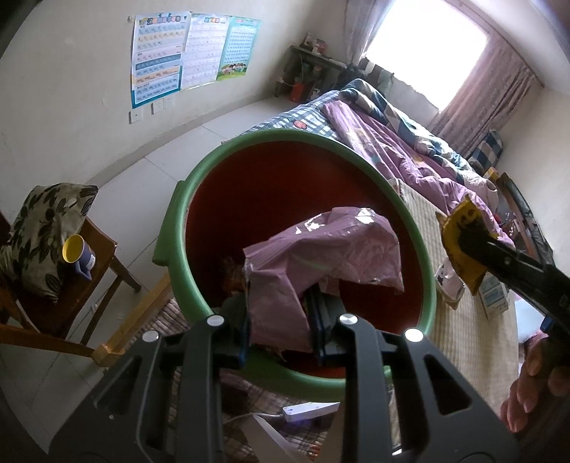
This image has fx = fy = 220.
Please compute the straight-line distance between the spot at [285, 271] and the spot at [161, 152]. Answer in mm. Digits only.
1580

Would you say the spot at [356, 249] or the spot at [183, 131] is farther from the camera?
spot at [183, 131]

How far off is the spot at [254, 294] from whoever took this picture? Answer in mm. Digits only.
81

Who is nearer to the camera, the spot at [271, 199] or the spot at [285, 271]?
spot at [285, 271]

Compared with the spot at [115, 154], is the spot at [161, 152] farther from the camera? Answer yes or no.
Yes.

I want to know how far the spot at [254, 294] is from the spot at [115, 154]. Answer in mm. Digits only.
1441

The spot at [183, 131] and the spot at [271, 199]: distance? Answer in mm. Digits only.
1610

